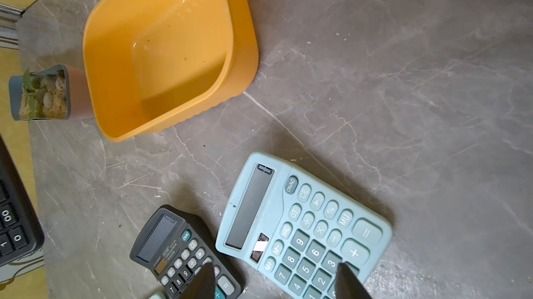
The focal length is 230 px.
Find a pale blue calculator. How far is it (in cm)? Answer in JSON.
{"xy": [295, 228], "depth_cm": 23.5}
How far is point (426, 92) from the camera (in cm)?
19.6
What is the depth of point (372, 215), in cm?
20.8
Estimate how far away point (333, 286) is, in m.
0.225
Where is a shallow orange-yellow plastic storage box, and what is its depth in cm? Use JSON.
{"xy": [170, 44], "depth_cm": 33.2}
